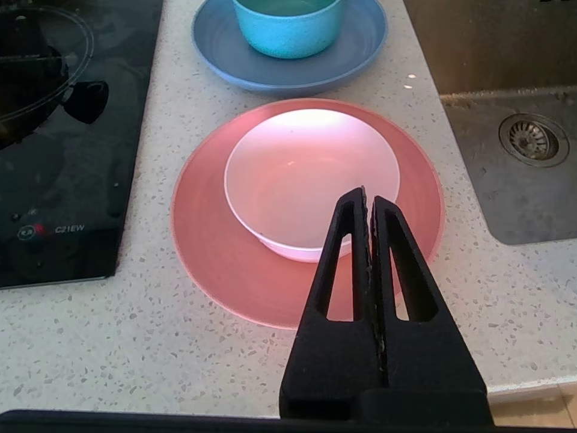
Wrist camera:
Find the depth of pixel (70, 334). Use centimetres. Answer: 25.8 cm
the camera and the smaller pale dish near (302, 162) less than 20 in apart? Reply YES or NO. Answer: YES
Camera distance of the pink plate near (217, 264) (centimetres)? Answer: 25.4 cm
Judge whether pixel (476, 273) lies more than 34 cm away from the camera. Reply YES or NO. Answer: NO
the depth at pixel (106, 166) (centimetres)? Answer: 31.5 cm
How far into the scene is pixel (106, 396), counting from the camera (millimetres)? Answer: 237 mm
